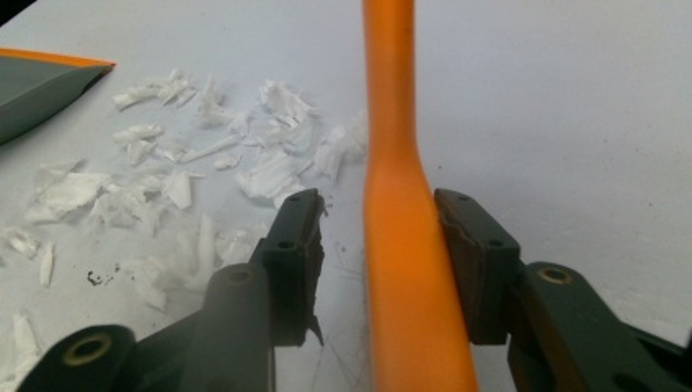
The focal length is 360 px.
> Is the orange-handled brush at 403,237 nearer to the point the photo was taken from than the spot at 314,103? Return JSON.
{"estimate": true}
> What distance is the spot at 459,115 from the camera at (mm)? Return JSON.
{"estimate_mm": 202}
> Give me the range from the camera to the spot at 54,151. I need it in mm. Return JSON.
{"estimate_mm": 255}
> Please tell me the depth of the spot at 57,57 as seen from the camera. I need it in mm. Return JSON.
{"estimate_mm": 323}
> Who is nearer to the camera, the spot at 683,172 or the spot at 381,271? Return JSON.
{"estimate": "spot at 381,271"}
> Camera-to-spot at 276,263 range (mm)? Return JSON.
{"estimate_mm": 74}
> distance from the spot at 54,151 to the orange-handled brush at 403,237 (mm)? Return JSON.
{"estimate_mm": 286}
